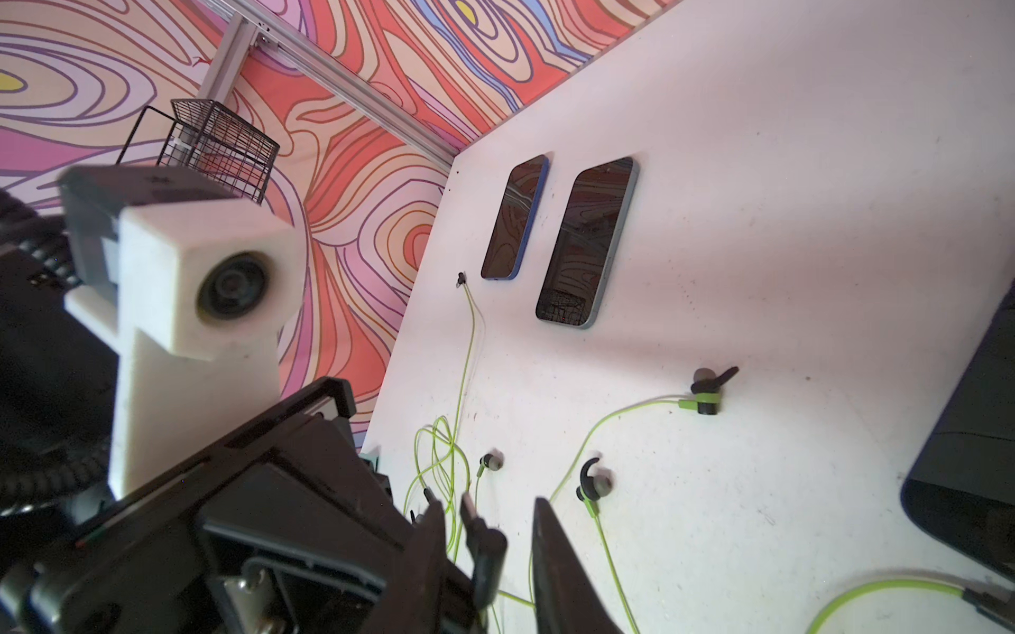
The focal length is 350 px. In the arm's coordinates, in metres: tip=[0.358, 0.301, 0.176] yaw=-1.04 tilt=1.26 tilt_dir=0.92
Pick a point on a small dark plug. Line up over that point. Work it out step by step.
Small dark plug: at (483, 541)
Going straight down, the gripper lands at: (737, 554)
Offset right in the image ≈ -0.003 m
Offset up in the image ≈ -0.004 m
Image right, in the arm's axes = (cos(yaw), sin(yaw)) = (cos(-1.04), sin(-1.04)) = (0.506, -0.862)
Image up, in the arm's axes = (-sin(yaw), cos(yaw)) = (0.862, 0.506)
Move = offset right · image right + offset up · image up = -0.003 · (0.506, -0.862) + (-0.004) · (0.862, 0.506) = (-0.005, 0.001) m
New position = tip + move = (0.358, 0.301) + (-0.005, 0.001) = (0.353, 0.302) m
Distance to move = √((-0.005)² + 0.001²) = 0.005 m
Already lined up (within 0.02 m)? 0.005 < 0.02, so yes
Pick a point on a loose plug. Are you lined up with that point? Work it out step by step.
Loose plug: at (462, 280)
Going straight down, the gripper lands at: (737, 554)
Offset right in the image ≈ -0.245 m
Offset up in the image ≈ 0.324 m
Image right, in the arm's axes = (cos(yaw), sin(yaw)) = (cos(-1.04), sin(-1.04)) = (0.506, -0.862)
Image up, in the arm's axes = (-sin(yaw), cos(yaw)) = (0.862, 0.506)
Move = offset right · image right + offset up · image up = -0.245 · (0.506, -0.862) + 0.324 · (0.862, 0.506) = (0.155, 0.375) m
New position = tip + move = (0.358, 0.301) + (0.155, 0.375) = (0.513, 0.676) m
Distance to move = √(0.155² + 0.375²) = 0.406 m
Lined up (within 0.02 m)? 0.406 ≥ 0.02, so no
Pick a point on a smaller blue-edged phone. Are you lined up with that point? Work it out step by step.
Smaller blue-edged phone: at (516, 216)
Going straight down, the gripper lands at: (737, 554)
Offset right in the image ≈ -0.125 m
Offset up in the image ≈ 0.339 m
Image right, in the arm's axes = (cos(yaw), sin(yaw)) = (cos(-1.04), sin(-1.04)) = (0.506, -0.862)
Image up, in the arm's axes = (-sin(yaw), cos(yaw)) = (0.862, 0.506)
Move = offset right · image right + offset up · image up = -0.125 · (0.506, -0.862) + 0.339 · (0.862, 0.506) = (0.229, 0.279) m
New position = tip + move = (0.358, 0.301) + (0.229, 0.279) = (0.587, 0.580) m
Distance to move = √(0.229² + 0.279²) = 0.361 m
Lined up (within 0.02 m)? 0.361 ≥ 0.02, so no
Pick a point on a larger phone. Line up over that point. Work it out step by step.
Larger phone: at (588, 242)
Going straight down, the gripper lands at: (737, 554)
Offset right in the image ≈ -0.038 m
Offset up in the image ≈ 0.230 m
Image right, in the arm's axes = (cos(yaw), sin(yaw)) = (cos(-1.04), sin(-1.04)) = (0.506, -0.862)
Image up, in the arm's axes = (-sin(yaw), cos(yaw)) = (0.862, 0.506)
Move = offset right · image right + offset up · image up = -0.038 · (0.506, -0.862) + 0.230 · (0.862, 0.506) = (0.179, 0.149) m
New position = tip + move = (0.358, 0.301) + (0.179, 0.149) = (0.537, 0.450) m
Distance to move = √(0.179² + 0.149²) = 0.233 m
Already lined up (within 0.02 m)? 0.233 ≥ 0.02, so no
